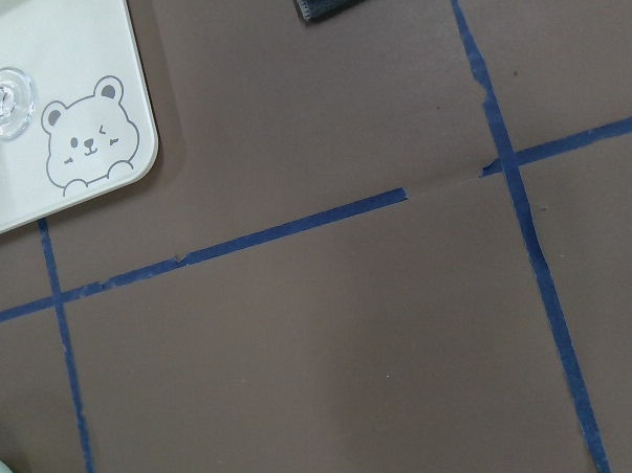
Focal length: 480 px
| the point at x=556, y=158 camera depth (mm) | 325 |
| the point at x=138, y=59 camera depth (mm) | 423 |
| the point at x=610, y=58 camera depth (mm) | 318 |
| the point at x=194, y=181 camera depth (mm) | 404 |
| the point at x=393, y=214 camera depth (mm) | 355 |
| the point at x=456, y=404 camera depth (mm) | 338 |
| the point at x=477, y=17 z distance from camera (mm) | 344 |
